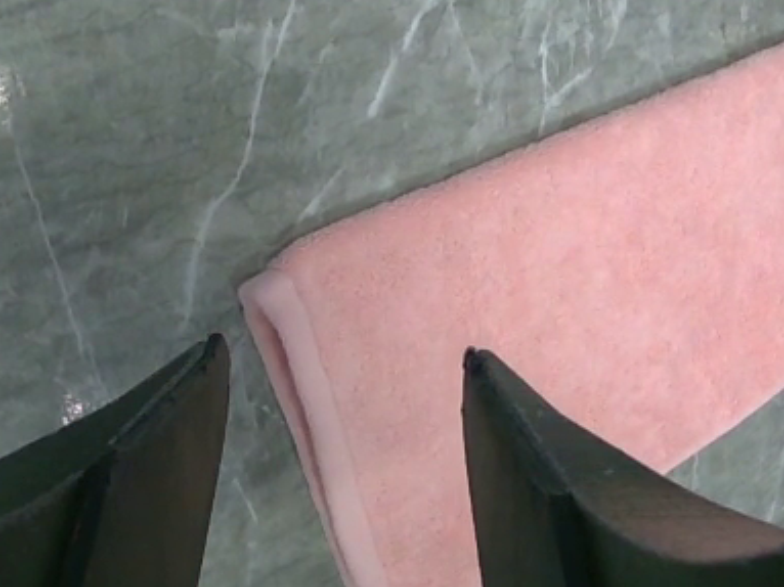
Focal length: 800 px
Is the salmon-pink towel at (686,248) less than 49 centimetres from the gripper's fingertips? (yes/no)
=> Yes.
